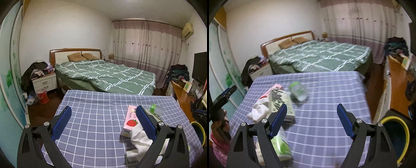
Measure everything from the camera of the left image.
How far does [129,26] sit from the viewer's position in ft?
8.047

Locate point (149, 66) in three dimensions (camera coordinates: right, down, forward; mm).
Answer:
(1696, -685, 2487)

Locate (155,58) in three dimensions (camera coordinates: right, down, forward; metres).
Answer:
(1.883, -0.966, 2.265)

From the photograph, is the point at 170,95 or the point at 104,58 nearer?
the point at 170,95

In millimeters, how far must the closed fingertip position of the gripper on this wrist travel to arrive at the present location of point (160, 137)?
101

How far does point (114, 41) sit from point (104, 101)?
341.8cm

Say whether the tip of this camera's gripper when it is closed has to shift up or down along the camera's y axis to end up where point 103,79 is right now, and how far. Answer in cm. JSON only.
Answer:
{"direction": "up", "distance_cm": 11.2}

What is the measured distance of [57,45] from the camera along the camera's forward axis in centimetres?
167.0

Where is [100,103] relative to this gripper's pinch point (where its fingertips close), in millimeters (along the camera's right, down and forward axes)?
(-9, 46, 209)

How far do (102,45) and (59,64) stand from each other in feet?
6.296

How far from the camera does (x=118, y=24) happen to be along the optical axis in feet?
8.912

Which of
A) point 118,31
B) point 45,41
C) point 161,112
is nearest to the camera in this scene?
point 161,112

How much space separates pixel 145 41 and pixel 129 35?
721mm

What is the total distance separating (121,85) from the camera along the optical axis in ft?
3.206

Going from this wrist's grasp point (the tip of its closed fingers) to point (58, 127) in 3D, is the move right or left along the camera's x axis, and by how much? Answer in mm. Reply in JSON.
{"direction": "left", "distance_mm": 46}

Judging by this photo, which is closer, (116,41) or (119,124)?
(119,124)

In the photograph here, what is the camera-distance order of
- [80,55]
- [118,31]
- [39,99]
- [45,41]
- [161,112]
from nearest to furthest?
[161,112] < [39,99] < [45,41] < [80,55] < [118,31]

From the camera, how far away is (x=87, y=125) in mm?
232

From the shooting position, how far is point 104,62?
252.3 centimetres

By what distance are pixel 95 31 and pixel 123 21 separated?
139.0 cm

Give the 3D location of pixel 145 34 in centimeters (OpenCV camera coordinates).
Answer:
(158.2, -189.6, 220.5)

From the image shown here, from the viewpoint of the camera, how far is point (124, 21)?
8.093 feet

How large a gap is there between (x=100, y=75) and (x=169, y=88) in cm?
168.1

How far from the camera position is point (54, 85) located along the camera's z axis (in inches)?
63.01

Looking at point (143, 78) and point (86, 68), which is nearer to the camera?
point (143, 78)

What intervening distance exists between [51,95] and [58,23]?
6.278ft

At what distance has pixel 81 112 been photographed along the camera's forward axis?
285 millimetres
